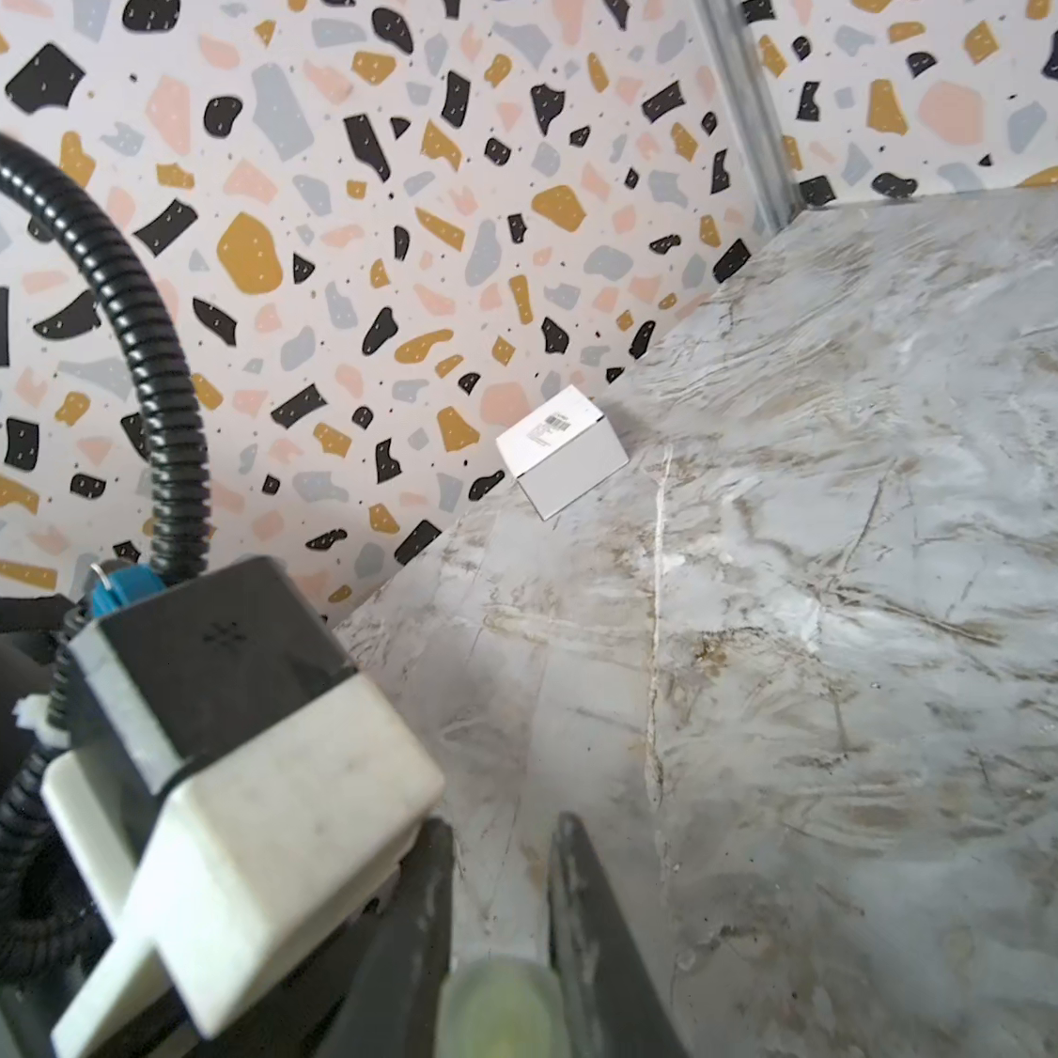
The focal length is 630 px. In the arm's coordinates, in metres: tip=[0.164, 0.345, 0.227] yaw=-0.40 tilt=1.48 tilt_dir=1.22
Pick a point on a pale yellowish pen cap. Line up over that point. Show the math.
Pale yellowish pen cap: at (497, 1003)
Where the gripper would land: (505, 851)
Offset right in the image ≈ 0.010 m
Offset up in the image ≈ -0.025 m
Image right, in the arm's axes = (cos(yaw), sin(yaw)) = (cos(-0.40), sin(-0.40)) = (0.921, -0.389)
Image up, in the arm's axes = (-sin(yaw), cos(yaw)) = (0.389, 0.921)
Move = offset right × image right + offset up × image up = 0.010 × (0.921, -0.389) + (-0.025) × (0.389, 0.921) = (-0.001, -0.027) m
Goal = tip + move = (0.164, 0.345) + (-0.001, -0.027) = (0.163, 0.318) m
Length of the move = √((-0.001)² + (-0.027)²) = 0.027 m
Already lined up (within 0.02 m)? 0.027 ≥ 0.02, so no
